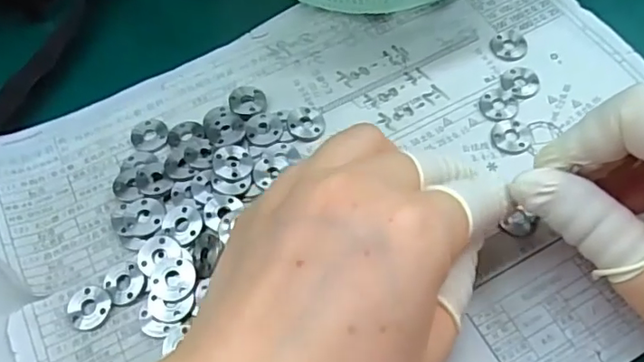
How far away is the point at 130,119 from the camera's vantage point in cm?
25.5

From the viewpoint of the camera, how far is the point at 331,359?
0.451 ft

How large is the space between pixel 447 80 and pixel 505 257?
0.293 feet

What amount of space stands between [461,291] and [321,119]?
10.8 centimetres

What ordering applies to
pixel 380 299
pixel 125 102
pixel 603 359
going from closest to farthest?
pixel 380 299
pixel 603 359
pixel 125 102

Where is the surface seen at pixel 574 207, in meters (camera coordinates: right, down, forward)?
(0.081, 0.009, 0.177)

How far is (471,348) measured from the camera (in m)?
0.201

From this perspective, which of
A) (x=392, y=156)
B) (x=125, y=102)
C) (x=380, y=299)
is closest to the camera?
(x=380, y=299)

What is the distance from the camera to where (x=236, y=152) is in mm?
236

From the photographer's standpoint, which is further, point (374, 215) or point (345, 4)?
point (345, 4)

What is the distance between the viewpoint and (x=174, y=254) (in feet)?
0.708

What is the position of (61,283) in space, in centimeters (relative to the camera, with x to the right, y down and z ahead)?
(-10.3, 4.0, 21.7)

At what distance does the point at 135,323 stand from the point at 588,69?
228 millimetres

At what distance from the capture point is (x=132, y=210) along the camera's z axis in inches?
8.94

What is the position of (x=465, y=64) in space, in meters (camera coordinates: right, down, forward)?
(0.069, -0.056, 0.264)

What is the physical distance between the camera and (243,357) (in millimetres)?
142

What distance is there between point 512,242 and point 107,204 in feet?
0.552

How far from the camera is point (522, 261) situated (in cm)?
21.6

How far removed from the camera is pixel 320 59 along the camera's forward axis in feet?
0.884

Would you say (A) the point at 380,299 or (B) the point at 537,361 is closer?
(A) the point at 380,299

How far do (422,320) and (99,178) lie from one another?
0.161 metres

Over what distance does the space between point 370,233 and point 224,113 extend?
0.132 meters

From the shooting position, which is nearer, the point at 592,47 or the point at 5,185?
the point at 5,185
